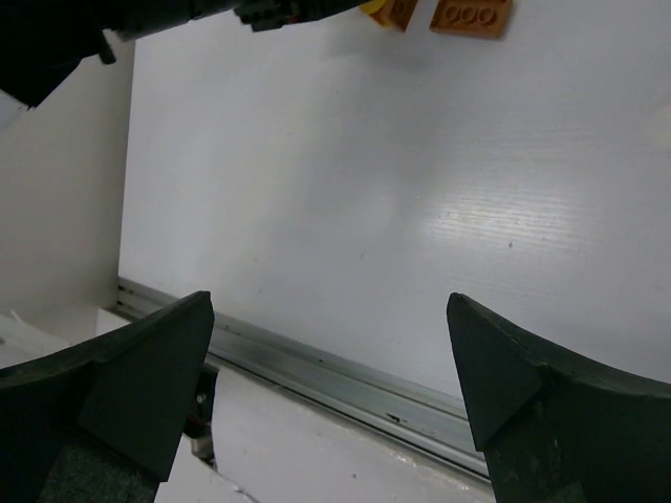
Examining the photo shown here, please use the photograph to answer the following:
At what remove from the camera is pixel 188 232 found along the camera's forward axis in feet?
2.029

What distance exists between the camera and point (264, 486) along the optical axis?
0.498 m

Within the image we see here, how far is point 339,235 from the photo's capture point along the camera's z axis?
43.5 centimetres

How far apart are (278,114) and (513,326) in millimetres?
450

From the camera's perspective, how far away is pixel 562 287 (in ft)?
0.990

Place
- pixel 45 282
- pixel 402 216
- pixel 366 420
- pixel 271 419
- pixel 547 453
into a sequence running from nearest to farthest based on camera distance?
pixel 547 453, pixel 402 216, pixel 366 420, pixel 271 419, pixel 45 282

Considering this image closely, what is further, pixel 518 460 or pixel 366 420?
pixel 366 420

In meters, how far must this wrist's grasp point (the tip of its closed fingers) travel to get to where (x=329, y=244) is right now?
0.295

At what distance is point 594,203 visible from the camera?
0.952 ft

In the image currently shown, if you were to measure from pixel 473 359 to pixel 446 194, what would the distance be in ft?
0.855

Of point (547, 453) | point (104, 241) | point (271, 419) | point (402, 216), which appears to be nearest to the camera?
point (547, 453)

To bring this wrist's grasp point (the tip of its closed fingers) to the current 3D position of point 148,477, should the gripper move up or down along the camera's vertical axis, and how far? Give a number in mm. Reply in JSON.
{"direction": "down", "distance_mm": 39}

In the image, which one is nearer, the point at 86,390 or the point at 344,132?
the point at 86,390

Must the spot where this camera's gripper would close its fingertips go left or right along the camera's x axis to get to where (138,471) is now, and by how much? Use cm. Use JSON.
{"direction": "left", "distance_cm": 4.4}

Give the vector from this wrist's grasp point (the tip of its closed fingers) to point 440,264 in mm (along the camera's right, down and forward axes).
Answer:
(90, -5, 213)

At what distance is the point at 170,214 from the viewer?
65.1 cm

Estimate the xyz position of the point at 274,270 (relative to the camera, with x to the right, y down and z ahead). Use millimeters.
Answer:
(-85, 27, 497)

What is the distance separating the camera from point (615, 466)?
5.9 centimetres

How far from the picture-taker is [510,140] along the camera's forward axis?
328 millimetres

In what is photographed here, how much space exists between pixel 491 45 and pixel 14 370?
374 millimetres

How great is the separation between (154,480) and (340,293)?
330mm

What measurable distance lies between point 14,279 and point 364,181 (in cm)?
65.1

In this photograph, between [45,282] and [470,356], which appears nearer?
[470,356]

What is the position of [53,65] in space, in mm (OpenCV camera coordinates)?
(-174, -110, 244)

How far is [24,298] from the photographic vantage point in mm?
701

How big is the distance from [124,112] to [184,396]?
2.725ft

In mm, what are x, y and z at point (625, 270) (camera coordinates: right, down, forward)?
(192, 15, 278)
